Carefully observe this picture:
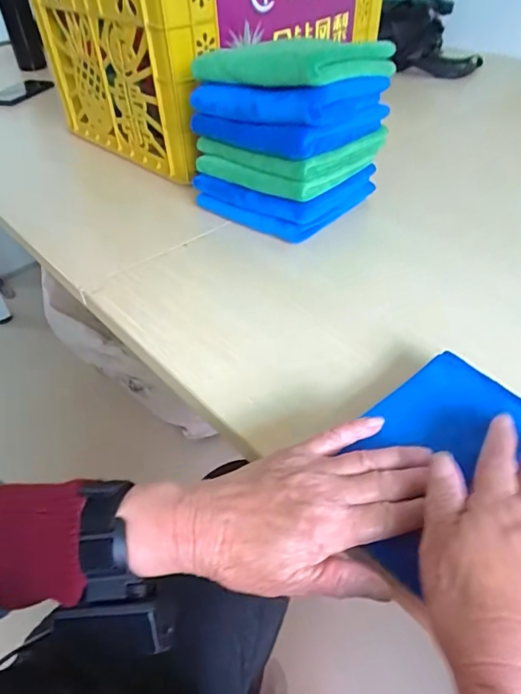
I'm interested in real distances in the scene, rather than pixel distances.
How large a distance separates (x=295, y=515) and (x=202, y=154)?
0.491 meters

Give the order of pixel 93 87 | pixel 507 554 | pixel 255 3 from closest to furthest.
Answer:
pixel 507 554 → pixel 255 3 → pixel 93 87

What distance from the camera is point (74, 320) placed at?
1322mm

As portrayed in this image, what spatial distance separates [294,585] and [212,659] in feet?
0.678

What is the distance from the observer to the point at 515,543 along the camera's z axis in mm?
229

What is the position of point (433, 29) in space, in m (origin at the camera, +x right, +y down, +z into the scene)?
(0.482, -0.887, 1.339)

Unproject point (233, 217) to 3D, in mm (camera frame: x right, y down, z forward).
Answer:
(-35, -169, 628)

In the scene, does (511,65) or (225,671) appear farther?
(511,65)

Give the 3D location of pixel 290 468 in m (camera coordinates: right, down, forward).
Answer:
(0.018, 0.074, 0.292)

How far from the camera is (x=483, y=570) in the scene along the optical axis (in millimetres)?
215

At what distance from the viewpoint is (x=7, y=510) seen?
0.279 m

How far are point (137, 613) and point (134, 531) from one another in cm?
4.7

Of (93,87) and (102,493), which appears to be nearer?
(102,493)

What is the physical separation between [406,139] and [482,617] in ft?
3.673

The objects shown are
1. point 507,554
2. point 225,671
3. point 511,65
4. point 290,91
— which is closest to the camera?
point 507,554

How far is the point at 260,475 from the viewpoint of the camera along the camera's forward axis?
29.1 cm

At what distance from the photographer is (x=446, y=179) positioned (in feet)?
3.792

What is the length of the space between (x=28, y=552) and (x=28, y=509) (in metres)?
0.024

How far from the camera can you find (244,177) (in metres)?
0.581

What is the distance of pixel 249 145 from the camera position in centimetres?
56.7

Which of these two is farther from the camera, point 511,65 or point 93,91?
point 511,65

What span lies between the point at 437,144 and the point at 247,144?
759 mm

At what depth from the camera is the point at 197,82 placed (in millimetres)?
572
